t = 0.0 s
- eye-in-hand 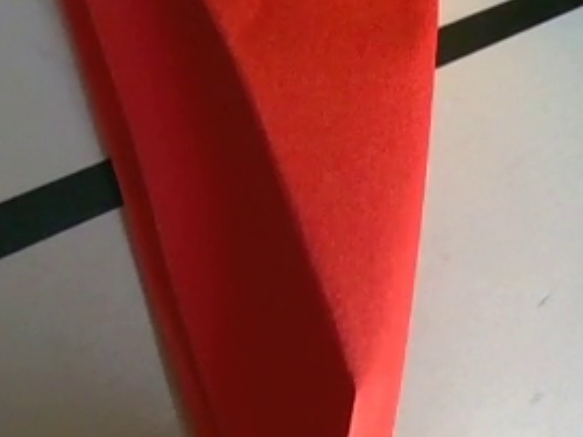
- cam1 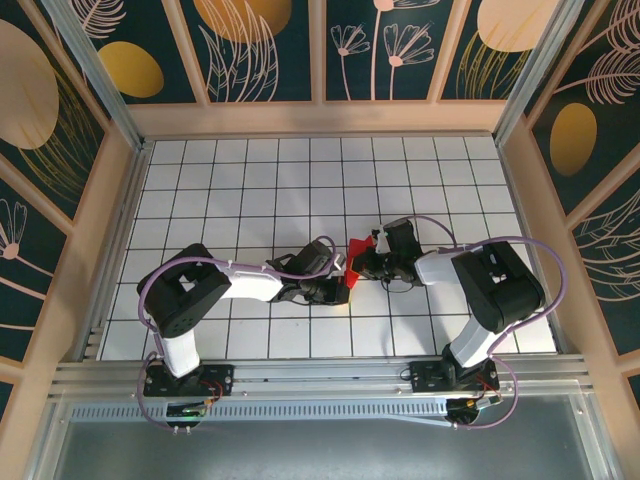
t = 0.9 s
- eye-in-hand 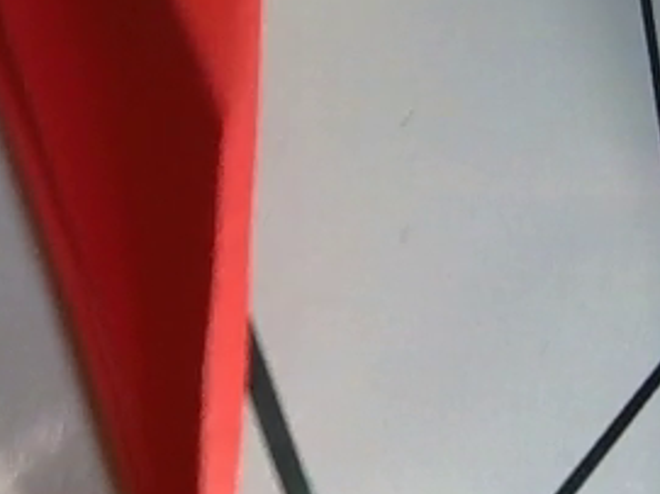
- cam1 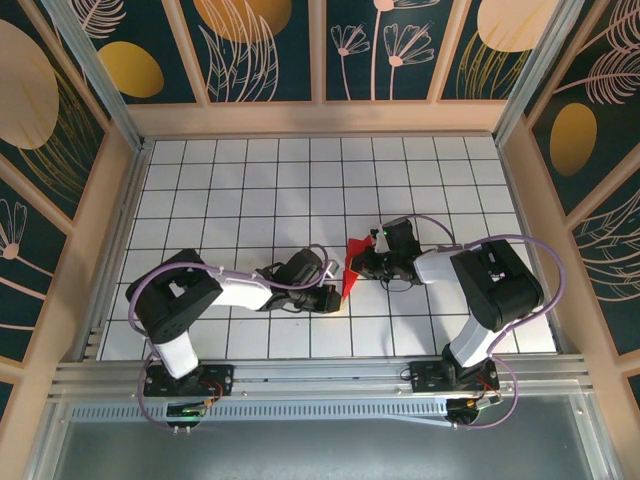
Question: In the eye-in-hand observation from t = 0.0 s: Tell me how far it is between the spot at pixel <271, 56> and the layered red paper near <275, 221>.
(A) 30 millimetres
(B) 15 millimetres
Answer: B

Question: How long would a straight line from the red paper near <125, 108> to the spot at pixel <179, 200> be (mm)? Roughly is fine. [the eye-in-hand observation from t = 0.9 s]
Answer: 9 millimetres

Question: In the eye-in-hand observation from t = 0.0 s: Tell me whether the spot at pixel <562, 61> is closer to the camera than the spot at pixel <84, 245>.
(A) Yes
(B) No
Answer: B

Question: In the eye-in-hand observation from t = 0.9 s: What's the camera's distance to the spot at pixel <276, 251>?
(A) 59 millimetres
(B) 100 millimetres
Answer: B

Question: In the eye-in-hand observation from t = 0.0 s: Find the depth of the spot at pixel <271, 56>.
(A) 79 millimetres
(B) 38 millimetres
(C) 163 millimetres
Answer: A

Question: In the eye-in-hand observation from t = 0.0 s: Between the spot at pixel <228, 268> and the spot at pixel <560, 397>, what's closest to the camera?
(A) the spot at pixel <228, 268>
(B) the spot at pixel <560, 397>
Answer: A

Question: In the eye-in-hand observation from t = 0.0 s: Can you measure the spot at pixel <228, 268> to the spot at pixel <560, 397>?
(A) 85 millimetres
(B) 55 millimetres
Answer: B

